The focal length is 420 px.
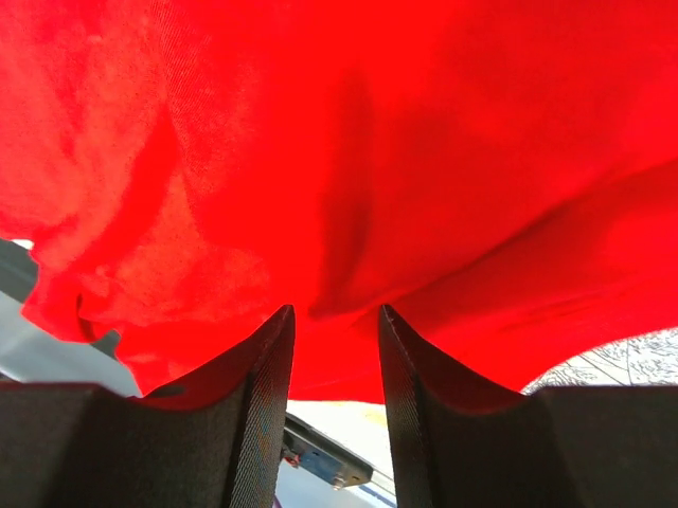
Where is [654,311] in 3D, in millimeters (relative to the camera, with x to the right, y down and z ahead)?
(100, 17, 131)

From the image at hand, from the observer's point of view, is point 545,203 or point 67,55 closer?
point 545,203

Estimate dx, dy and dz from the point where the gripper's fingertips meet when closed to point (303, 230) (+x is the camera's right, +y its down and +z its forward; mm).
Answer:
(-12, -30, 8)

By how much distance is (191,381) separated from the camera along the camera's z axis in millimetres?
81

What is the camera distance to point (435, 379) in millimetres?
82

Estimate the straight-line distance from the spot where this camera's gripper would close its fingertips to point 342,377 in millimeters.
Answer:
77

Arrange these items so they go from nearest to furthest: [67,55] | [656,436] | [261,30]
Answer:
1. [656,436]
2. [261,30]
3. [67,55]

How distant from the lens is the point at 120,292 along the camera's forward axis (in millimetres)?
273

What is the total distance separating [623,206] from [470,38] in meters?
0.062

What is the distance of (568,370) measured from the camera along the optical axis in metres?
0.169

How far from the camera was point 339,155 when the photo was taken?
133 mm

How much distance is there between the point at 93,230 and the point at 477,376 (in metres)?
0.211

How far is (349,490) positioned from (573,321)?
333 mm

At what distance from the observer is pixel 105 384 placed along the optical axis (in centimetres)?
47.6

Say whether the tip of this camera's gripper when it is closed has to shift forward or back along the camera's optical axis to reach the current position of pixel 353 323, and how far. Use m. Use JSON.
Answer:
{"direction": "forward", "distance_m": 0.039}

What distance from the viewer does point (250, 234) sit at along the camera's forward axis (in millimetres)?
162

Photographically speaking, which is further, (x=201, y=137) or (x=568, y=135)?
(x=201, y=137)

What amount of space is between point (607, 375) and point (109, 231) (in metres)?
0.239

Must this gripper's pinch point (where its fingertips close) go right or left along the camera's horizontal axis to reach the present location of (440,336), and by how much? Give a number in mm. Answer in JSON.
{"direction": "right", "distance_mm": 41}

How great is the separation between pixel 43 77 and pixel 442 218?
6.61 inches

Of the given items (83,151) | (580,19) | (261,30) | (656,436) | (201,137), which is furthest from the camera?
(83,151)

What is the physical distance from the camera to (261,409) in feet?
0.281

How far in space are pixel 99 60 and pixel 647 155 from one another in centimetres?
17.7

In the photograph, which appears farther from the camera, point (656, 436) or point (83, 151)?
point (83, 151)

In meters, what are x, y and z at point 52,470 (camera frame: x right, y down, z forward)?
(-0.021, 0.016, 0.031)

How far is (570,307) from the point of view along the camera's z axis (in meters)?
0.140

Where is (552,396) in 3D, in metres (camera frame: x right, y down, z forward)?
(0.017, 0.011, 0.034)
